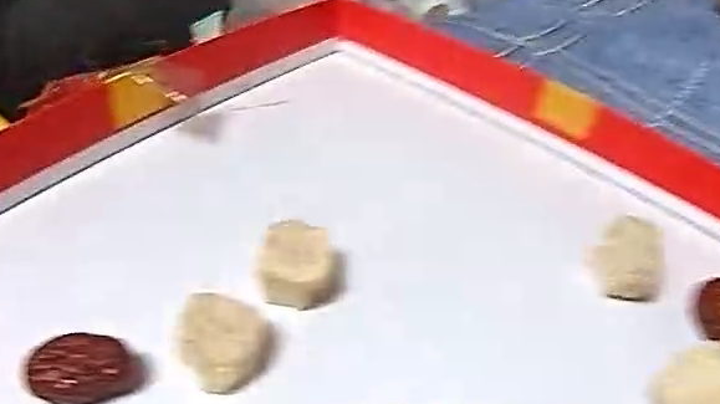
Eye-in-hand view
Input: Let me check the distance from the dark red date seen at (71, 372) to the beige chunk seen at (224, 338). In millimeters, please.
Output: 43 mm
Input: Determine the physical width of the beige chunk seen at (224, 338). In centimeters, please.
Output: 2.5 cm
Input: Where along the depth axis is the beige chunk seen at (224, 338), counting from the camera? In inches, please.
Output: 7.9 in
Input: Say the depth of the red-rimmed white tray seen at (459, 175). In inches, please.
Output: 11.7 in
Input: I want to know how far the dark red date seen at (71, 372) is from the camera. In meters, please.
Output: 0.182 m
